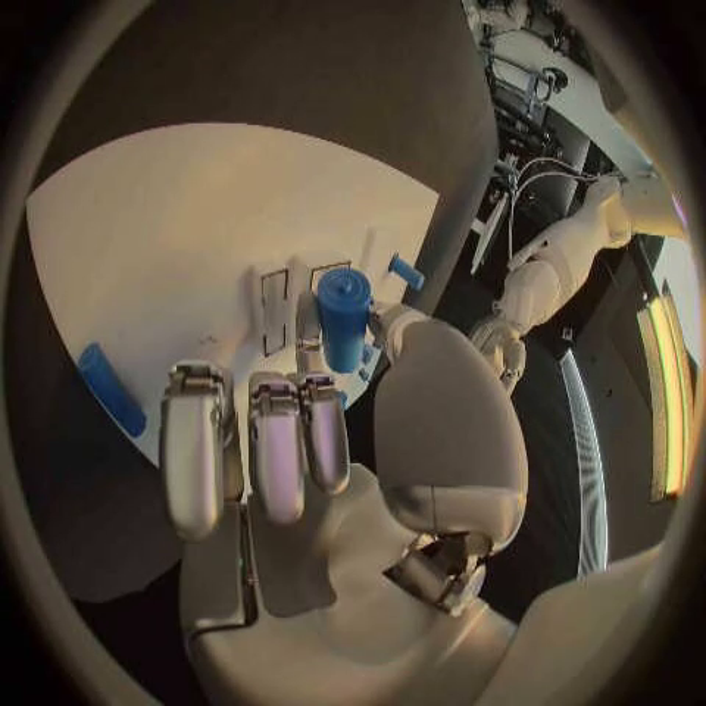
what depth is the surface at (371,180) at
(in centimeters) Approx. 13.8 centimeters
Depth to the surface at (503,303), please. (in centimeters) Approx. 29.0 centimeters
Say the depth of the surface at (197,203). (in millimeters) Approx. 65 millimeters
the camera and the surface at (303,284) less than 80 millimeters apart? Nope
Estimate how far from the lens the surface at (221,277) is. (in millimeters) Approx. 95 millimeters
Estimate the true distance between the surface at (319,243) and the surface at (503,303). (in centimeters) Approx. 34.1 centimeters
